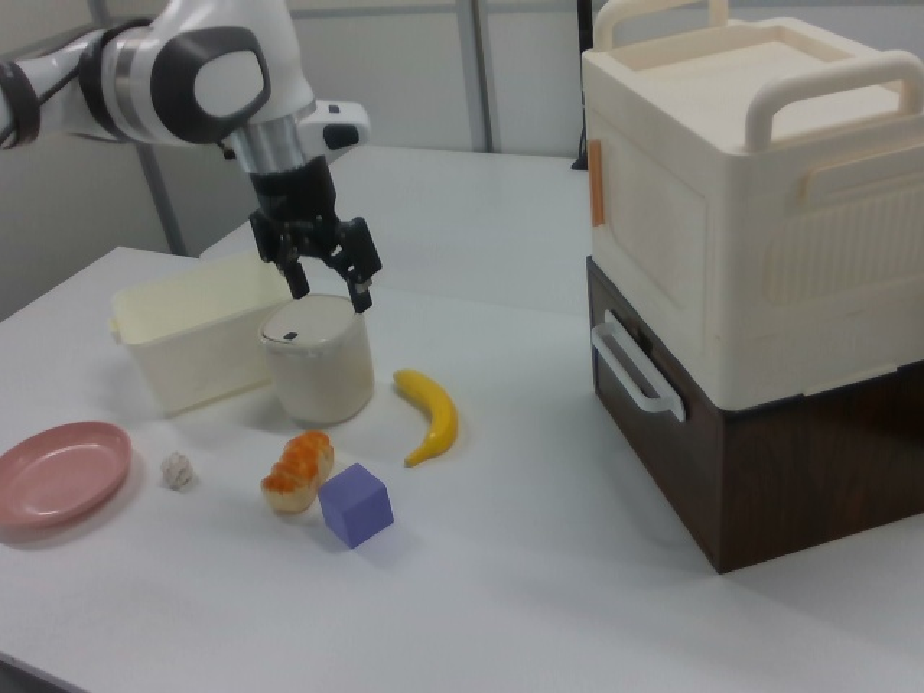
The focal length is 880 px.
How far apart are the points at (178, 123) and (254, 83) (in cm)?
7.5
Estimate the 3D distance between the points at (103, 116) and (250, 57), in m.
0.13
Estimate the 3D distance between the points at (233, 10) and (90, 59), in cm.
12.4
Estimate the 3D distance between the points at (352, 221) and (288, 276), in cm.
12.9
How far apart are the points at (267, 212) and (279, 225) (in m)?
0.05
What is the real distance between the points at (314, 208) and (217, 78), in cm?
17.2
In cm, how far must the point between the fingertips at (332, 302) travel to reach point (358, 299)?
5.2
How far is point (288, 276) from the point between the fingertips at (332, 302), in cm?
5.6
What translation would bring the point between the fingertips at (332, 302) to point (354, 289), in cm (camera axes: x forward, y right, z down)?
-4.9, 2.9, -1.1
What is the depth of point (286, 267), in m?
0.94
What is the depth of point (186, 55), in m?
0.69
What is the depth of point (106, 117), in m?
0.73
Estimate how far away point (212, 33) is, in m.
0.71
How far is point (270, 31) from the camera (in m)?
0.75
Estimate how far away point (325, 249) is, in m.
0.87
